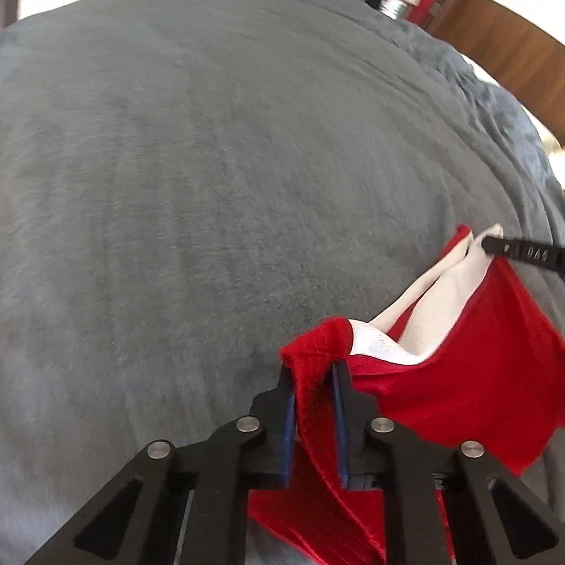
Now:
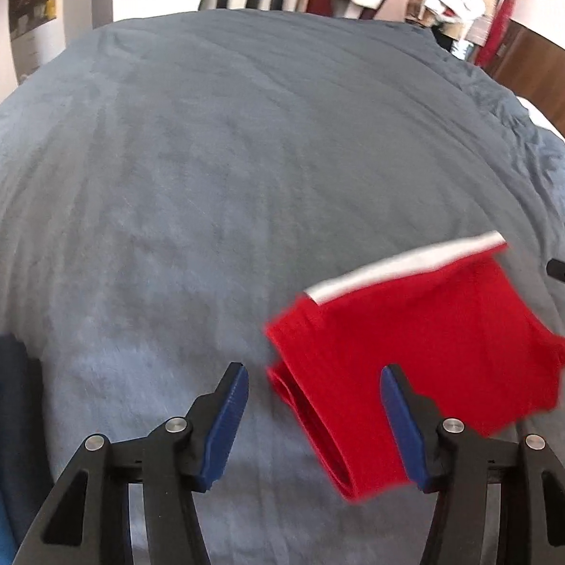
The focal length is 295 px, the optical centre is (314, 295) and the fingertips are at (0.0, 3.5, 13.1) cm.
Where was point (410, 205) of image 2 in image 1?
[380, 185]
